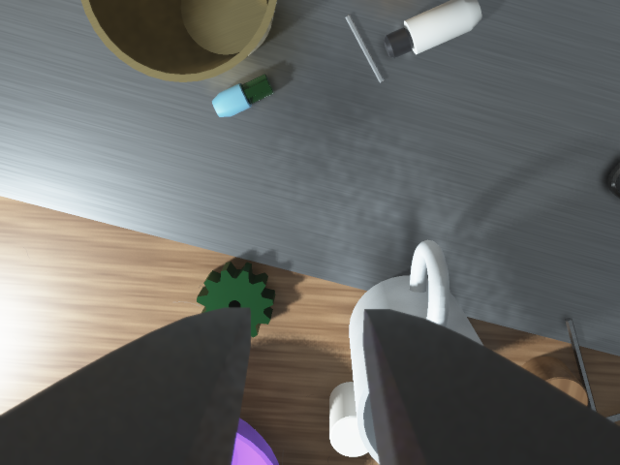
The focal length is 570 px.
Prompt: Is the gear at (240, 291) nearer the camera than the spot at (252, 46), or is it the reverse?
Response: the spot at (252, 46)

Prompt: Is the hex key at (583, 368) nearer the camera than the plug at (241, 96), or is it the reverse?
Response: the plug

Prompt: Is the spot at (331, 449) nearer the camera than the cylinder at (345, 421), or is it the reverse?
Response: the cylinder at (345, 421)

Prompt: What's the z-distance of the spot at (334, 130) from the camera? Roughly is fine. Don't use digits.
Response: thirty-three centimetres

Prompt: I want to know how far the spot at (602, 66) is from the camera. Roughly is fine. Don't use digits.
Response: thirty-two centimetres

